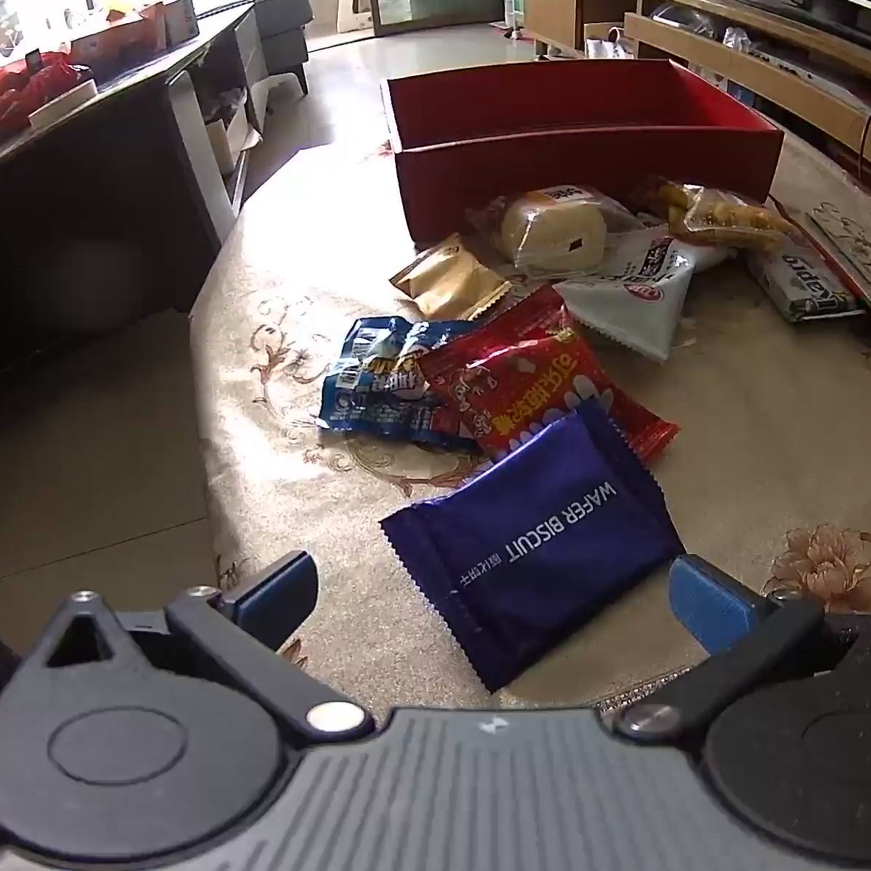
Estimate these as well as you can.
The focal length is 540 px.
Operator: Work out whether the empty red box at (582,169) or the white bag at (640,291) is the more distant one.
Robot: the empty red box
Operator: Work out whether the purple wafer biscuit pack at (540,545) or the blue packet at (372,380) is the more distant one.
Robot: the blue packet
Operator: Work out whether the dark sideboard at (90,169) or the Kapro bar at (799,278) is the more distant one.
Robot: the dark sideboard
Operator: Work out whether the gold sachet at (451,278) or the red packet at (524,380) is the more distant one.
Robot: the gold sachet
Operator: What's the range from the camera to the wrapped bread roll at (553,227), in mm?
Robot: approximately 259mm
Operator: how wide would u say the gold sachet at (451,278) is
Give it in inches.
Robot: approximately 1.6in
